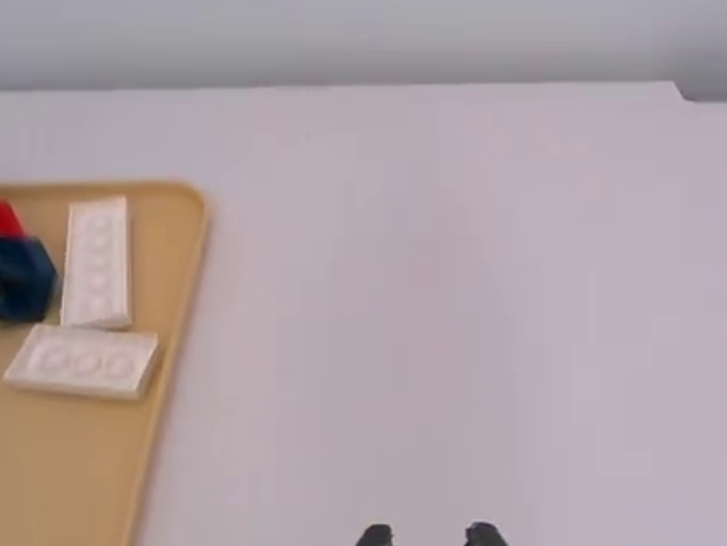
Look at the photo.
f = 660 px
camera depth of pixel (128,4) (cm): 50
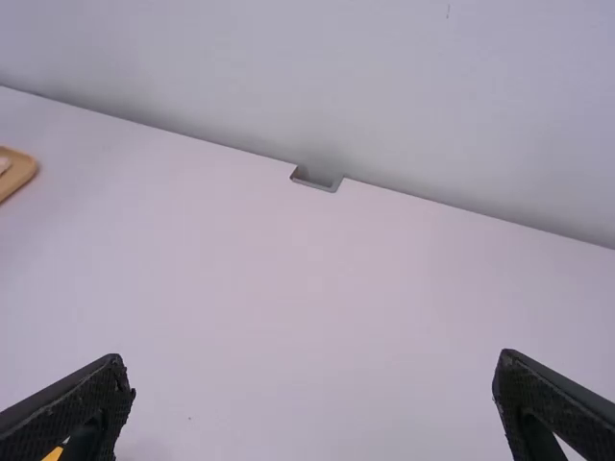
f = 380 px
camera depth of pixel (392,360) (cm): 33
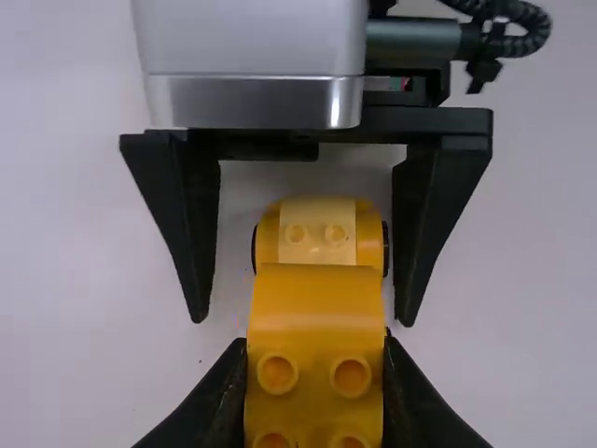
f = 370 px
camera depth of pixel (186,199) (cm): 13
